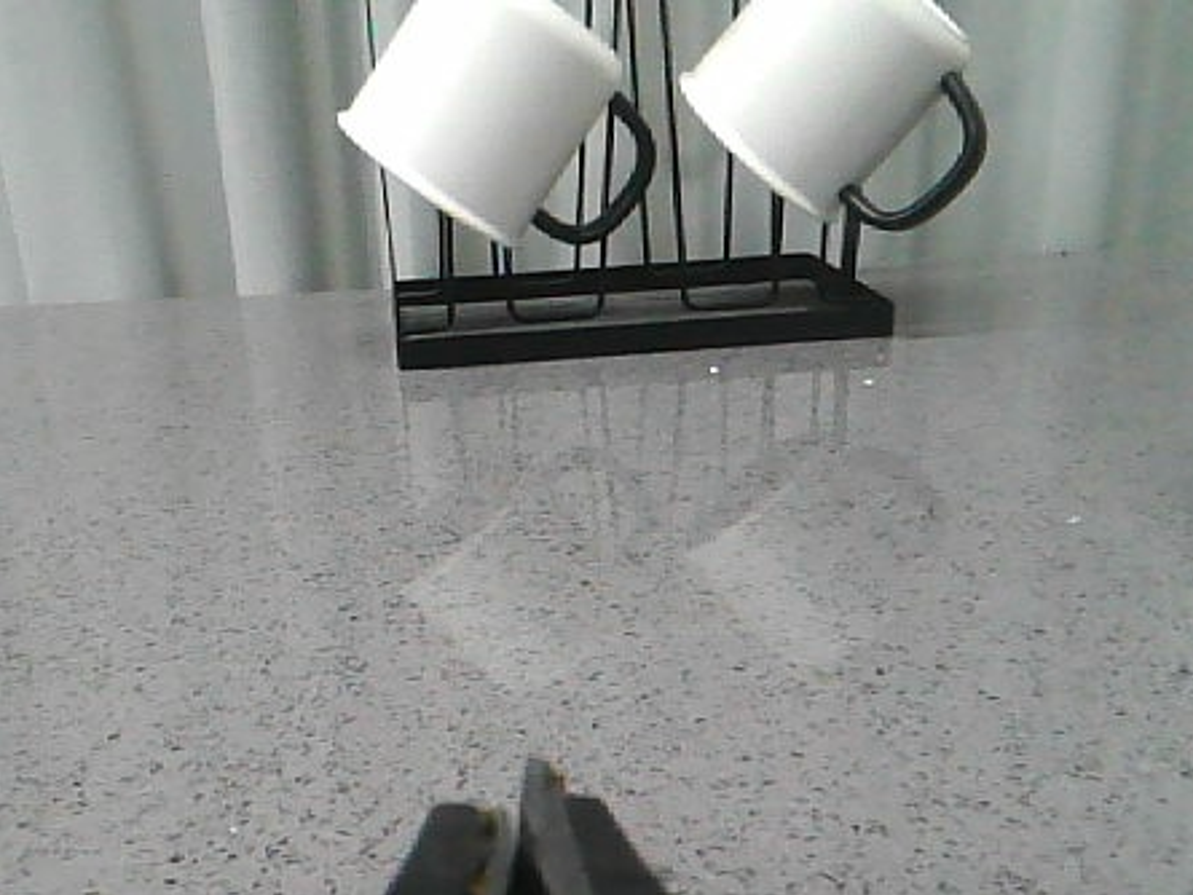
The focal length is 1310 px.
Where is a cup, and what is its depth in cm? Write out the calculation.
Position in the image: (813, 87)
Opposite edges: (698, 115), (979, 115)
Apparent span = 979 - 698 = 281 px
True span: about 11.1 cm
Distance from the camera = focal length * true span / apparent span = 1310 * 11.1 / 281 = 51.7 cm
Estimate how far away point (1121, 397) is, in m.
0.500
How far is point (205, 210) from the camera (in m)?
0.748
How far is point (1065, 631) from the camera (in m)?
0.330
